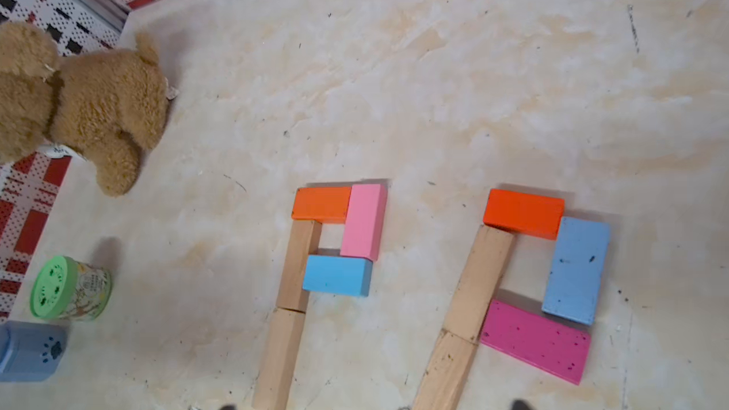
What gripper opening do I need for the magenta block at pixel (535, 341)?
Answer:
~1.2 inches
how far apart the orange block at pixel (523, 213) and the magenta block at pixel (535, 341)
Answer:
~3.2 inches
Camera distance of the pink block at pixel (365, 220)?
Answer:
~12.8 inches
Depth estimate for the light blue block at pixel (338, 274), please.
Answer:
~12.6 inches
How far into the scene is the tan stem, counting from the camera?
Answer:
~10.4 inches
